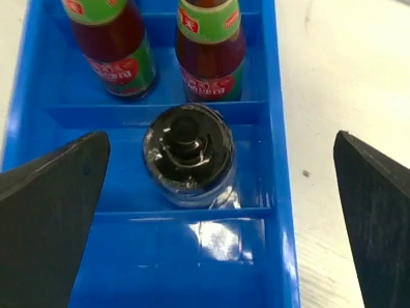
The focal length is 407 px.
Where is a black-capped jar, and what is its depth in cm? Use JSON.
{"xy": [187, 154], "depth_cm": 23.8}
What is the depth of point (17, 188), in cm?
9.1
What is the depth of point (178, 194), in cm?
25.2
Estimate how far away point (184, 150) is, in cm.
23.5
